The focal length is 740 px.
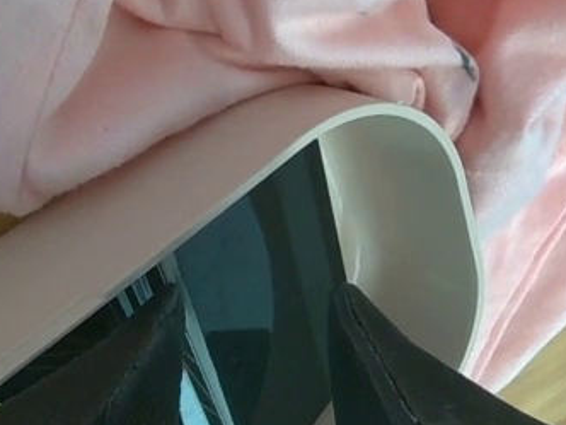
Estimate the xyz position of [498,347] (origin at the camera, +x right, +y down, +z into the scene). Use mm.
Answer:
(77, 48, 269)

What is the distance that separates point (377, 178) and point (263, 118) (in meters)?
0.046

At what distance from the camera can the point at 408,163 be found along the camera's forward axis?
0.552ft

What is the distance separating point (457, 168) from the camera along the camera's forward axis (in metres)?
0.163

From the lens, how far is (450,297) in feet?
0.621

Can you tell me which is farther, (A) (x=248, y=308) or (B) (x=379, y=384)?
(A) (x=248, y=308)

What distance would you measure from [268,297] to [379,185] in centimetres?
3.8

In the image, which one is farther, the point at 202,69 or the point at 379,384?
the point at 202,69

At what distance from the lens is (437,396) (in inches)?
3.35

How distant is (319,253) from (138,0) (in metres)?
0.076

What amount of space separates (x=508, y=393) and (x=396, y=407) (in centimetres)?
25.3

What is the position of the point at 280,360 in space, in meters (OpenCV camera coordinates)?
(-0.001, 0.036, 0.183)

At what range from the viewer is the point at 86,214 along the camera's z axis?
138 millimetres

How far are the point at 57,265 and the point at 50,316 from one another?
0.043 ft

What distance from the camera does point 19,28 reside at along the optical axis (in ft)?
0.376

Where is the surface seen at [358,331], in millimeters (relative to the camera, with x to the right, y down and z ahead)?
(11, 17, 108)

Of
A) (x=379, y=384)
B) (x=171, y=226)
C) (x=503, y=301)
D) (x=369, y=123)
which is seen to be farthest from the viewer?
(x=503, y=301)

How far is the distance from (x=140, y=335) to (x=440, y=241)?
0.321 feet

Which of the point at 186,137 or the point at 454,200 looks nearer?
the point at 186,137

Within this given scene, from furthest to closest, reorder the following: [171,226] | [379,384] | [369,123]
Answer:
1. [369,123]
2. [171,226]
3. [379,384]

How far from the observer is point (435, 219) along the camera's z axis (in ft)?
0.583

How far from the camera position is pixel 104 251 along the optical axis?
0.415 feet

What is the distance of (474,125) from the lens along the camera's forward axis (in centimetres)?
17.0
